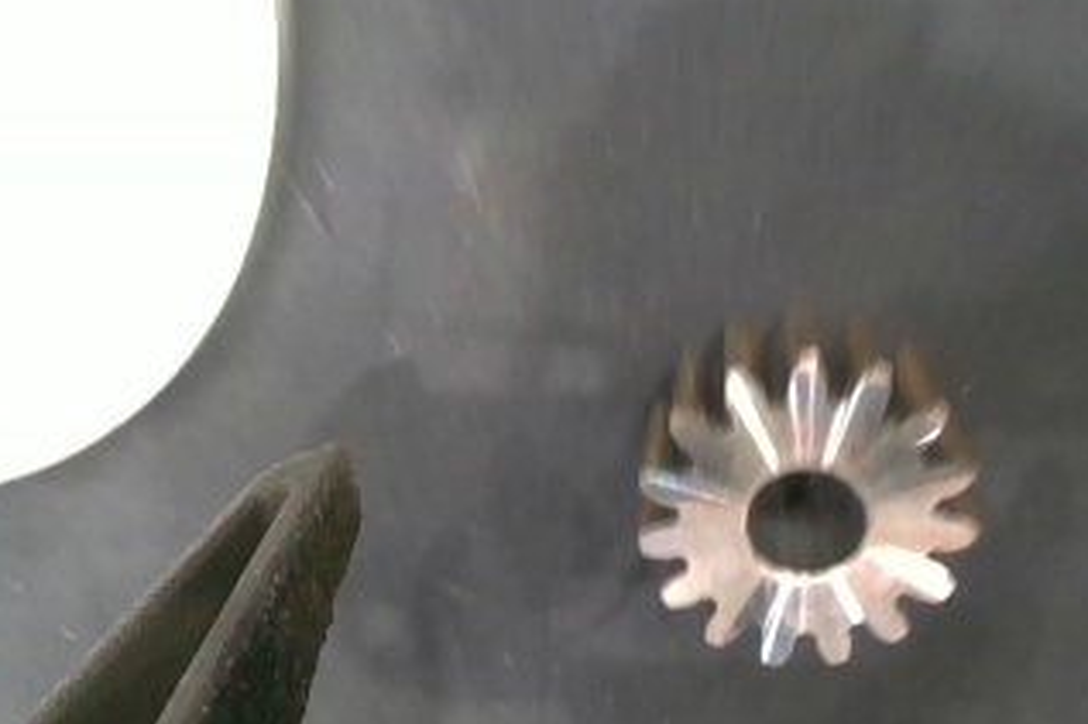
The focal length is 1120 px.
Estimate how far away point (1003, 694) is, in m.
0.179
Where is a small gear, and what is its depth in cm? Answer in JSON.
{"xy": [808, 526], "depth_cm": 14.5}
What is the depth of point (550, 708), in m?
0.183
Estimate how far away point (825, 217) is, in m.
0.146
